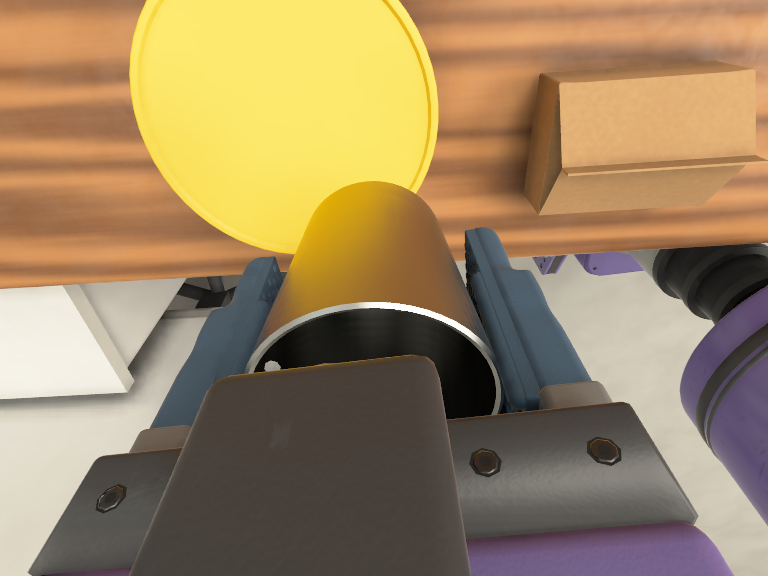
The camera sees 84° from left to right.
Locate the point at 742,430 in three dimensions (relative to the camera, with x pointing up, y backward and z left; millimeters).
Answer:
(-157, -468, -395)

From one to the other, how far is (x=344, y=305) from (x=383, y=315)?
9.2 cm

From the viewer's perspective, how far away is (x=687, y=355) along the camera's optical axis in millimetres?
1700

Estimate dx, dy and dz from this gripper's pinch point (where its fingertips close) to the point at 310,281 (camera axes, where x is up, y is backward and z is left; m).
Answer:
(-0.003, 0.054, 0.014)

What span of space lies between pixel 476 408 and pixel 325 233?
0.067m

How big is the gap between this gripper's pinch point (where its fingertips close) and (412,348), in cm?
3.1

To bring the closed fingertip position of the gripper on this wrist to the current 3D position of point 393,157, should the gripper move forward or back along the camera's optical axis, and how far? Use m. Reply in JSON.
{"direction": "forward", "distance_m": 0.146}

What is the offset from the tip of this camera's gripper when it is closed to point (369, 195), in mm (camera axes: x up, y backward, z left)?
(27, 12, 1)

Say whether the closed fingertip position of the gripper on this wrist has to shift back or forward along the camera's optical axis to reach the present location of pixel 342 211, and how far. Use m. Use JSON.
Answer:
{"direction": "back", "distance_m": 0.020}

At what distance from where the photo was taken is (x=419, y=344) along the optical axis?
16.0cm

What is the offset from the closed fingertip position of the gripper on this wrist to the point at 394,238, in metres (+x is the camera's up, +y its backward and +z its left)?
(0.009, 0.040, -0.006)

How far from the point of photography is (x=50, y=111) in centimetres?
40.4

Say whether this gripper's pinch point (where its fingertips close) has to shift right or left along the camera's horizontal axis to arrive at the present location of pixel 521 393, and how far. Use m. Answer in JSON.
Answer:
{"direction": "right", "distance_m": 0.032}

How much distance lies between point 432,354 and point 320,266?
62mm

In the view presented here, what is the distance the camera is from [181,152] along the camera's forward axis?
30.0 cm

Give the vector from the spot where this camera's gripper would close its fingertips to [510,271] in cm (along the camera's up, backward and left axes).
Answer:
(0.0, 3.7, -4.0)

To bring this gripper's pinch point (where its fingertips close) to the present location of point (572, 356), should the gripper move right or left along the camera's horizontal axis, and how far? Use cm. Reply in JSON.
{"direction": "right", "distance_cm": 4.5}

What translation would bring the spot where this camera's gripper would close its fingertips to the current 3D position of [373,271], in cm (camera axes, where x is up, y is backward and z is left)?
(-0.1, 5.8, -0.1)

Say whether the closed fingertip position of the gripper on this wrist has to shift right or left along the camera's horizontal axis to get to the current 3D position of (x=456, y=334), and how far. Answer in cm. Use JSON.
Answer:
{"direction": "right", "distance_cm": 2.8}

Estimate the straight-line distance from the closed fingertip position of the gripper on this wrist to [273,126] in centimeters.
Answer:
18.4
